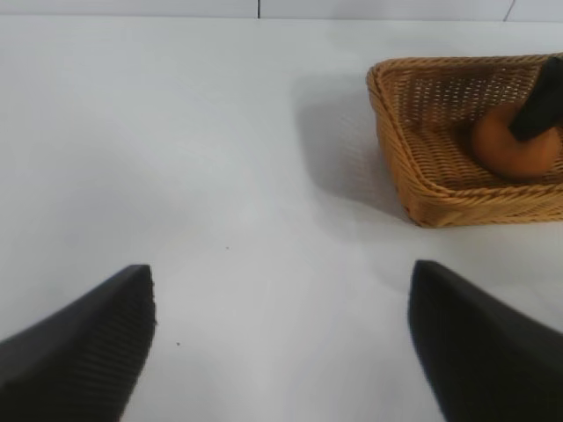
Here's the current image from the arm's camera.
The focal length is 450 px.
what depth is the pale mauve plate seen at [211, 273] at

no pale mauve plate in view

